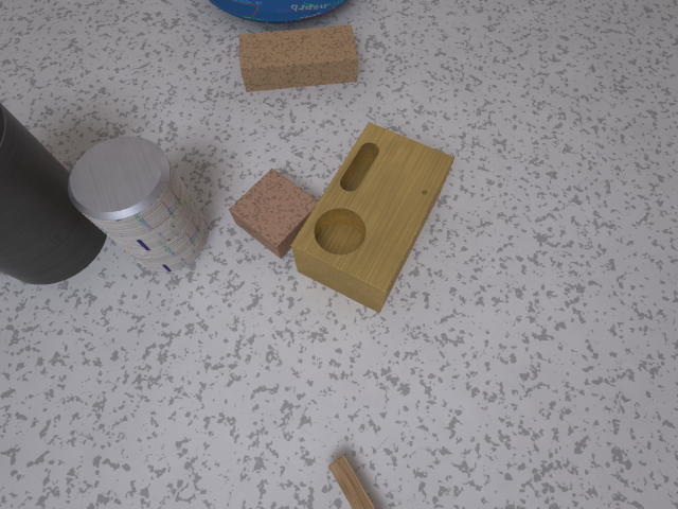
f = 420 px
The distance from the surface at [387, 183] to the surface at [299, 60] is 197 millimetres.
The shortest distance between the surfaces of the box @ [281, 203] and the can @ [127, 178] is 26 millimetres.
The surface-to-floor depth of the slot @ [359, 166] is 29 millimetres.
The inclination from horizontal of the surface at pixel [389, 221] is 0°.
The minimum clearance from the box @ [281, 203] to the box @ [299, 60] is 129 millimetres.
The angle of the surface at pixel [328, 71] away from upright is 0°.
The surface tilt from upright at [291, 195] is 90°.
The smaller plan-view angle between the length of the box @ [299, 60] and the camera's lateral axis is 7°.
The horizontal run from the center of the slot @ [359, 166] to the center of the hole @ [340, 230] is 66 millimetres.
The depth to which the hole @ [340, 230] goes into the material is 28 millimetres.
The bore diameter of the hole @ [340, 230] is 43 millimetres.
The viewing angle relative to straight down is 24°.
